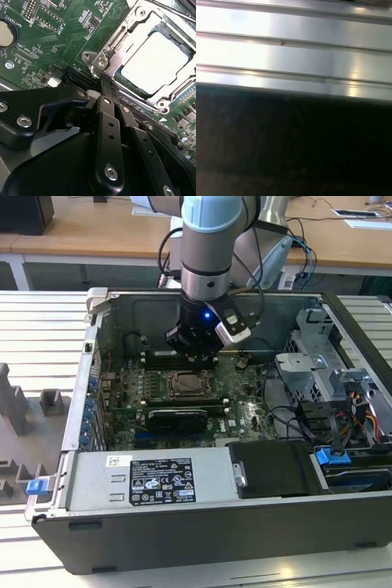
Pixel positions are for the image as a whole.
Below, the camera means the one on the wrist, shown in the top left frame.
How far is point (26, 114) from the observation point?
0.073 m

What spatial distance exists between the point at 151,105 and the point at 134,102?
1.7cm

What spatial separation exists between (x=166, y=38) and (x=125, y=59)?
0.033 m

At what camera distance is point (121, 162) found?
7.1 centimetres

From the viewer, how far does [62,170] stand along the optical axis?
62 millimetres

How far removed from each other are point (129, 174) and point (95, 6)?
0.113 metres

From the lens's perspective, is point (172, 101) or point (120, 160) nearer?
point (120, 160)

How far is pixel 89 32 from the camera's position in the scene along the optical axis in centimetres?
13.4

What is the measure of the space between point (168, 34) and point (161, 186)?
0.359ft

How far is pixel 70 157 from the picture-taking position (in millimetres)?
69

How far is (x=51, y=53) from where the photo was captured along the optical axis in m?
0.144

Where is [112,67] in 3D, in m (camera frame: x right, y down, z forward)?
(0.012, -0.025, 0.142)

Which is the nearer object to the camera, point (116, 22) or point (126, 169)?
point (126, 169)

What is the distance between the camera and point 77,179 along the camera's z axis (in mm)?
62

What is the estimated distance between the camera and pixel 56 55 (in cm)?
14.5

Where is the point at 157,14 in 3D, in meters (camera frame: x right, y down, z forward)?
(0.043, -0.060, 0.123)

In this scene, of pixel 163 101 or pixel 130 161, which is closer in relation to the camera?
pixel 130 161
